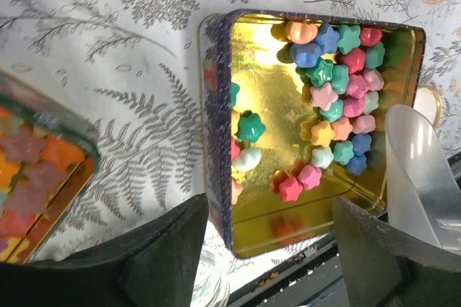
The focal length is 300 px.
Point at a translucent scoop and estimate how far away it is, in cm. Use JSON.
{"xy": [420, 164], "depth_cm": 18.5}
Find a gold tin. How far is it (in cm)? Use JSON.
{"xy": [266, 222], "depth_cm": 26.8}
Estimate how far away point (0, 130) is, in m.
0.160
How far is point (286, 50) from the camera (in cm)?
23.3
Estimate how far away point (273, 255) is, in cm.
31.8
